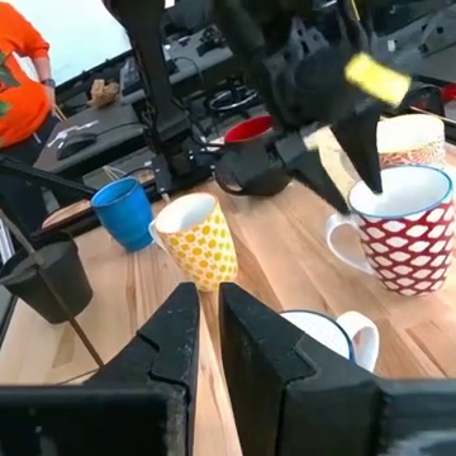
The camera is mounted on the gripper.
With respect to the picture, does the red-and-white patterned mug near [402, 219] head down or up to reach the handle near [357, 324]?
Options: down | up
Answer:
down
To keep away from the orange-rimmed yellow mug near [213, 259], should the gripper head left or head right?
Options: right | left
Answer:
left
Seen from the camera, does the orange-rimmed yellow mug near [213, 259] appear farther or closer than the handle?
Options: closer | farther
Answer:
farther
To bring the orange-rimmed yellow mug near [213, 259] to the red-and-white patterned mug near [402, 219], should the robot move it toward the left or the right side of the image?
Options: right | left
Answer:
right
